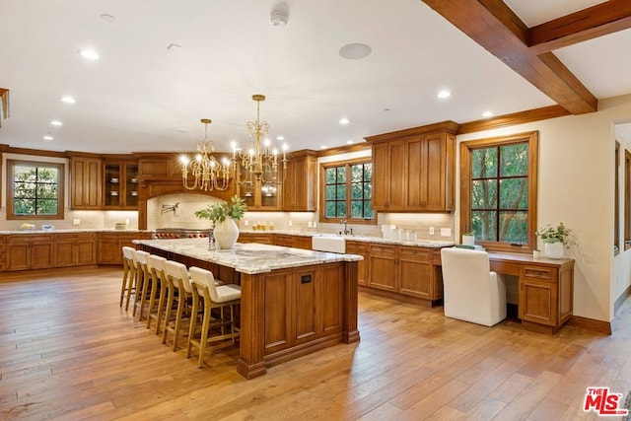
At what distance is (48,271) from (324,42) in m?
7.92

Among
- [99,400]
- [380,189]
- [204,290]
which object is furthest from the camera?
[380,189]

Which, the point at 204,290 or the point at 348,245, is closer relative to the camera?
the point at 204,290

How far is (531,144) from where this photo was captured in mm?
4699

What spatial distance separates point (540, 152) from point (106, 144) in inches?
297

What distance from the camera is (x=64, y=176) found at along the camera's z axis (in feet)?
27.5

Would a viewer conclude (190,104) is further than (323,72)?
Yes

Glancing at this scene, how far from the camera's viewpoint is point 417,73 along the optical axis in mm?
3420

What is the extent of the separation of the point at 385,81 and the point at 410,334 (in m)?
2.72

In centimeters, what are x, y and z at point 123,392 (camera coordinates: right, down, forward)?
(-143, 136, 270)

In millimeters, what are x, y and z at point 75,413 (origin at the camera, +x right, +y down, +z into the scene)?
(-1612, 1363, 2430)

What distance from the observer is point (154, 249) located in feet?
18.5

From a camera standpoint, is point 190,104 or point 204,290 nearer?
point 204,290

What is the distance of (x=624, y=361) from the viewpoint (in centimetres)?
331

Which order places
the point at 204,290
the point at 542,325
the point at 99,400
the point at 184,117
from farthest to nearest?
the point at 184,117 > the point at 542,325 > the point at 204,290 > the point at 99,400

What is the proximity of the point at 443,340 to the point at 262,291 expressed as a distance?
2.07 m

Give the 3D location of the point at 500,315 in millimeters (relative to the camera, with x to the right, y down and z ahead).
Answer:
(2254, 1287, 4414)

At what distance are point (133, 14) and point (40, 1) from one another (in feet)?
1.76

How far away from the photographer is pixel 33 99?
430 cm

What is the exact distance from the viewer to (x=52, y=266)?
771cm

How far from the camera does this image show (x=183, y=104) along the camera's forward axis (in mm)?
4469

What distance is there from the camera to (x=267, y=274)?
10.3 ft

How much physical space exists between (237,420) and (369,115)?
3.93 meters
